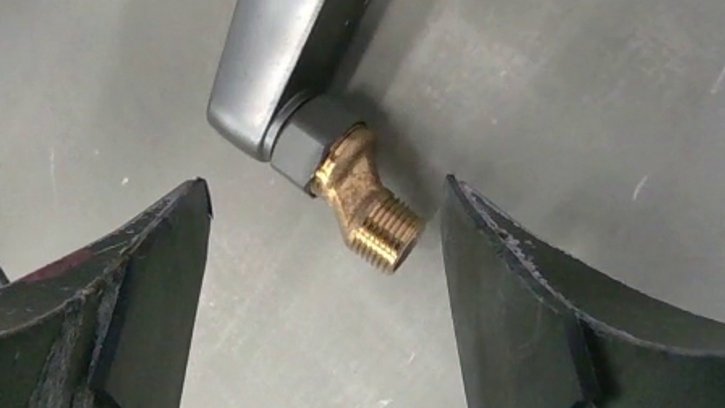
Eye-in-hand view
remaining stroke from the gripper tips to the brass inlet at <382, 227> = 0.008 meters
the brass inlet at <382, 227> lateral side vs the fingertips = Right
